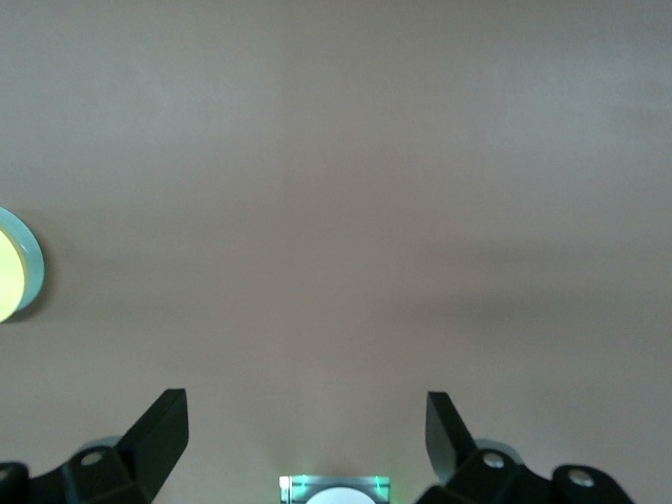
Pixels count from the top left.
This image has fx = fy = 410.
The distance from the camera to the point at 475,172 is 58.6cm.
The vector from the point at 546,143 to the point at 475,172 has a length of 10.8cm.
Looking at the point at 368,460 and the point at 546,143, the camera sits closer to the point at 546,143.
